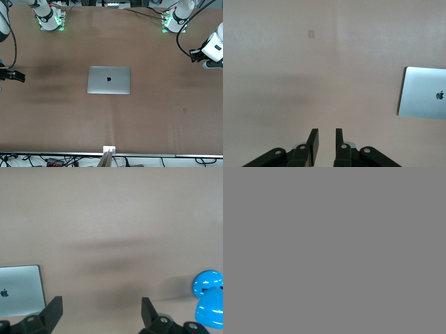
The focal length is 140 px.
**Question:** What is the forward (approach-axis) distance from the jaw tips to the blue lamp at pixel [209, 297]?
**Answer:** Estimated 0.172 m.

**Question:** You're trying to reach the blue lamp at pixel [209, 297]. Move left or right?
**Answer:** Right.

